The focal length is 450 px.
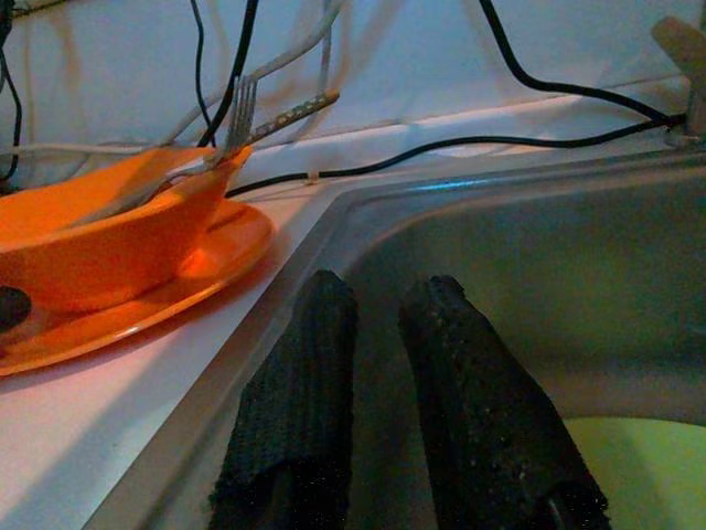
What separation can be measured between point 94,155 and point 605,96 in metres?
0.476

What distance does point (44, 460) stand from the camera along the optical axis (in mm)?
152

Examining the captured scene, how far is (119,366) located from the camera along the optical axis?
19.8 centimetres

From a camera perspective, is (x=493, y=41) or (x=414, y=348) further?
(x=493, y=41)

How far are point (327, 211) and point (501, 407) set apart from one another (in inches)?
10.85

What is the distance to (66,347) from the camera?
0.197 m

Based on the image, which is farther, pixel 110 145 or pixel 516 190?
pixel 110 145

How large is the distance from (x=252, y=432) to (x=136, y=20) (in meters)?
0.431

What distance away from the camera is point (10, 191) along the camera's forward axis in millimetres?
486

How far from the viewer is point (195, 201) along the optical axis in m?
0.220

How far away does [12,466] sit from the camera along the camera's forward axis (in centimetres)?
15.3

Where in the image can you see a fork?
[233,119]

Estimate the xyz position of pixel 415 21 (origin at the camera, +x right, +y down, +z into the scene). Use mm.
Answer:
(49, -184, 338)

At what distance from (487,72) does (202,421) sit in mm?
323

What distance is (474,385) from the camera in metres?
0.065

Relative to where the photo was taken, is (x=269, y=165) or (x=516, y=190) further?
(x=269, y=165)

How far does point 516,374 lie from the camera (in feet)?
0.218

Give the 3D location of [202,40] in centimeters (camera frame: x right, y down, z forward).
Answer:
(-12.7, -18.6, 36.9)
